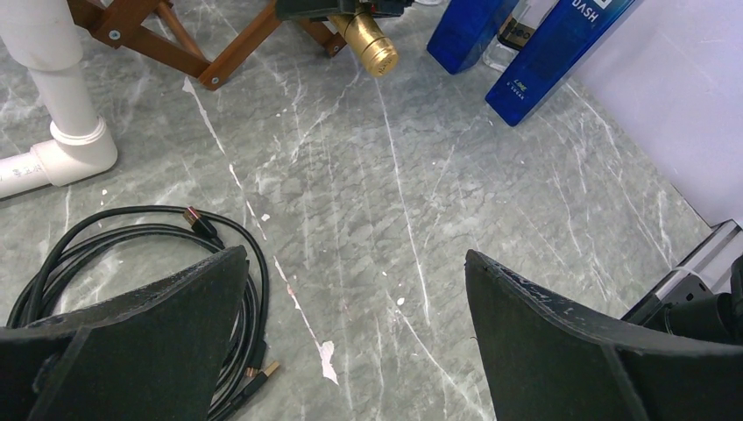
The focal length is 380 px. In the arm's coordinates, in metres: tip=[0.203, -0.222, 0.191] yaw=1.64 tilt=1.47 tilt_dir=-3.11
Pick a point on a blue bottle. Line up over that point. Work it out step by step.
Blue bottle: at (579, 21)
Going straight down, the gripper lands at: (284, 352)
Gap right in the image ≈ 0.247 m
Gap up in the image ≈ 0.330 m
Image right, in the arm's axes = (cos(yaw), sin(yaw)) = (cos(1.64), sin(1.64)) = (-0.069, 0.998)
Image up, in the arm's axes = (-sin(yaw), cos(yaw)) = (-0.998, -0.069)
Move = gap right · image right + gap up · image up = 0.247 · (-0.069, 0.998) + 0.330 · (-0.998, -0.069) = (-0.346, 0.224) m
Goal = tip + move = (0.203, -0.222) + (-0.346, 0.224) = (-0.143, 0.002) m
Distance to move = √((-0.346)² + 0.224²) = 0.412 m
Lined up already (within 0.02 m)? 0.412 ≥ 0.02, so no
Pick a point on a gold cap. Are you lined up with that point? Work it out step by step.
Gold cap: at (375, 50)
Going straight down, the gripper lands at: (284, 352)
Gap right in the image ≈ 0.022 m
Gap up in the image ≈ 0.197 m
Image right, in the arm's axes = (cos(yaw), sin(yaw)) = (cos(1.64), sin(1.64)) = (-0.069, 0.998)
Image up, in the arm's axes = (-sin(yaw), cos(yaw)) = (-0.998, -0.069)
Move = gap right · image right + gap up · image up = 0.022 · (-0.069, 0.998) + 0.197 · (-0.998, -0.069) = (-0.198, 0.008) m
Goal = tip + move = (0.203, -0.222) + (-0.198, 0.008) = (0.005, -0.214) m
Distance to move = √((-0.198)² + 0.008²) = 0.198 m
Lined up (within 0.02 m)? 0.198 ≥ 0.02, so no
